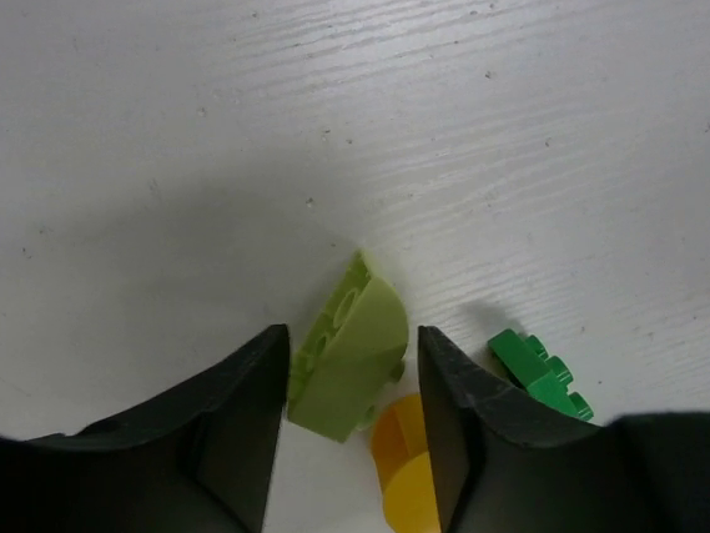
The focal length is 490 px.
### Does the orange-yellow brick near (406, 478) or the surface at (253, 397) sit farther from the camera?
orange-yellow brick near (406, 478)

### Does the pale yellow-green brick near (347, 368) or the surface at (423, 206) sit farther from the camera?
surface at (423, 206)

### Does the surface at (443, 330) or the dark green brick near (539, 372) sit farther from the camera?
surface at (443, 330)

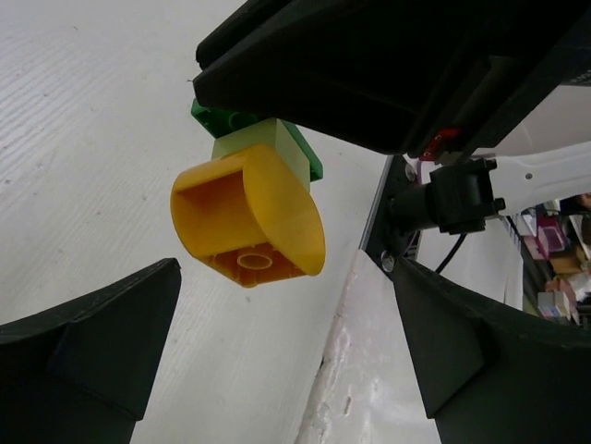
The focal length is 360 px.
### Does the orange-yellow brick near (250, 222) or the surface at (345, 369) sit farther from the camera?
surface at (345, 369)

### Does the pale yellow-green brick near (293, 155) or the surface at (70, 388) sit farther from the camera?
pale yellow-green brick near (293, 155)

### Does the surface at (382, 312) or the surface at (241, 86) sit farther from the camera?
surface at (382, 312)

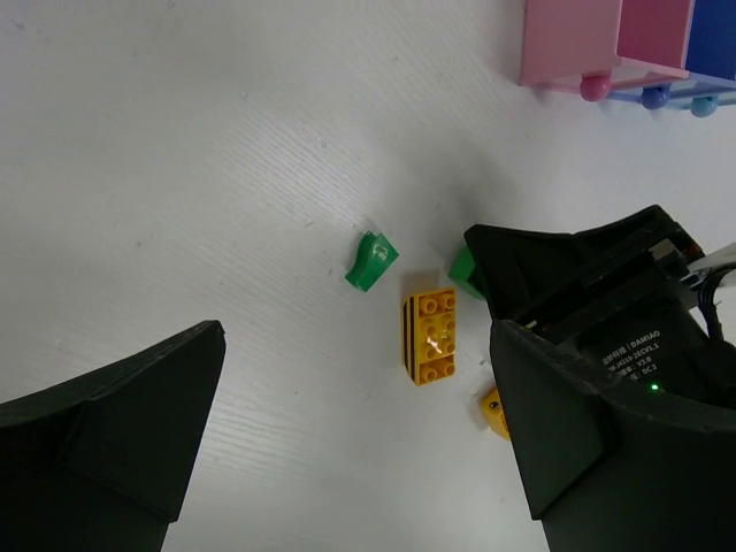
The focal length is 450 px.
### Does the orange-yellow brick near (430, 336) or the surface at (482, 504) sit farther from the camera?
surface at (482, 504)

### Does the surface at (334, 238) or the surface at (104, 240) sit farther from the camera?
surface at (334, 238)

### Does the surface at (372, 434) or the surface at (235, 230) sit farther from the camera?
surface at (372, 434)

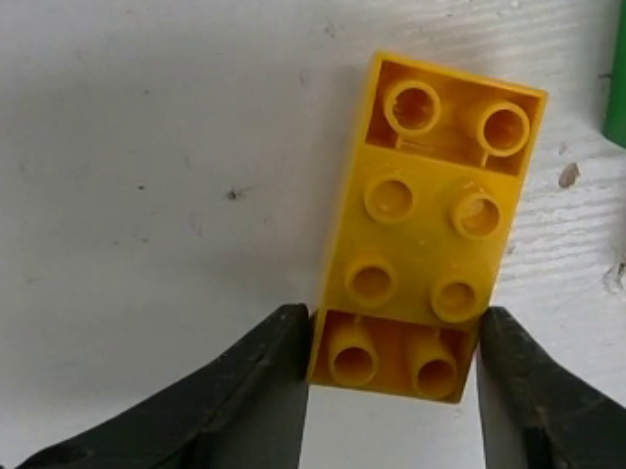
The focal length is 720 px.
### Does the long orange-yellow brick near (422, 227) or the surface at (22, 333) sit farther from the camera?
surface at (22, 333)

### Does the surface at (471, 418) or the surface at (429, 143) sit farther from the camera?
surface at (471, 418)

